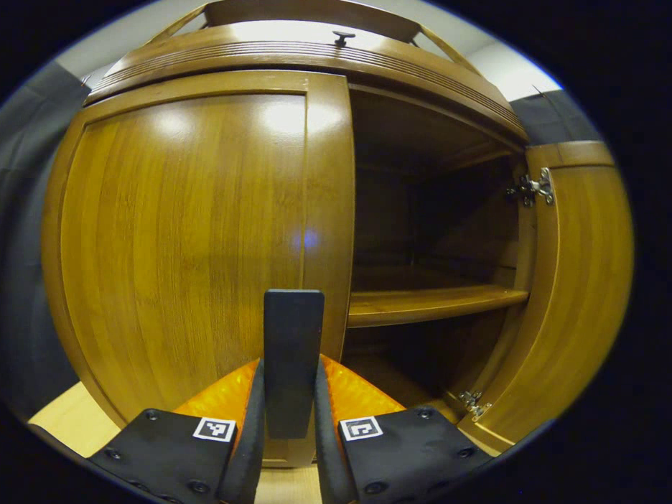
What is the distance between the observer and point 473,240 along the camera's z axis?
0.341 metres

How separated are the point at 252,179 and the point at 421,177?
455 mm

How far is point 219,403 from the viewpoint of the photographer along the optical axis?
2.85 inches

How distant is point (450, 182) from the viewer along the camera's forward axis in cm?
39.1

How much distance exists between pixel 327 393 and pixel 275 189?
13.7 centimetres

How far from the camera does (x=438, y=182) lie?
0.431 m

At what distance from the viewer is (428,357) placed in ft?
1.394

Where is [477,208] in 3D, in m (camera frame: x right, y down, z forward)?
(0.244, -0.081, 0.331)

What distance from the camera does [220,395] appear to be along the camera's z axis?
0.260ft

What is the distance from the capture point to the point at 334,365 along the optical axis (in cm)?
12.1

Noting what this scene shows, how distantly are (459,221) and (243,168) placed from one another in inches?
14.85

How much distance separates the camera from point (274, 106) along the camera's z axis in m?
0.134

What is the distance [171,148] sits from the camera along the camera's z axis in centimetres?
11.7

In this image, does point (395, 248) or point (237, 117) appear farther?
point (395, 248)

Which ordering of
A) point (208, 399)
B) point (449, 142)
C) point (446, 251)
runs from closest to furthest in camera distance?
point (208, 399), point (449, 142), point (446, 251)

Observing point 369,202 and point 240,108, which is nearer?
point 240,108

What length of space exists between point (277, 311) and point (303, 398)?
0.067m

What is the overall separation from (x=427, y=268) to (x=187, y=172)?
462mm

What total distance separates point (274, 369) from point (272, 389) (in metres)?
0.017

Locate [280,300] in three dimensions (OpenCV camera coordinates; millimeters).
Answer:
(-27, 27, 109)

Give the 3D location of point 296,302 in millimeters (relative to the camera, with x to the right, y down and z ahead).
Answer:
(-19, 29, 110)

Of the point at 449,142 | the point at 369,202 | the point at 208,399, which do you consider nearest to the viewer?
the point at 208,399

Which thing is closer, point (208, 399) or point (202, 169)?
point (208, 399)
